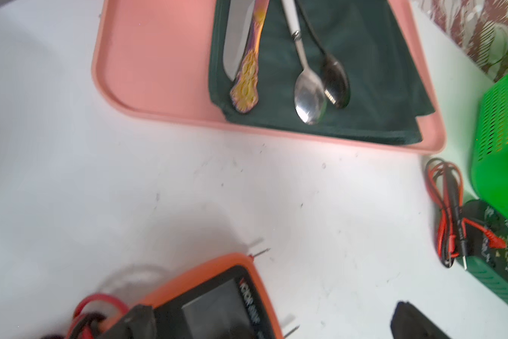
(1) Should the robot move its gripper left or right to get away from the orange multimeter at (226, 317)?
Solution: right
(2) In the image, which vertical direction moves the gripper away from the orange multimeter at (226, 317)?
Solution: up
(3) Would a 4.5 cm advance of the gripper push its fingertips past the spot where they're even with the orange multimeter at (226, 317)? Answer yes or no.
Solution: yes
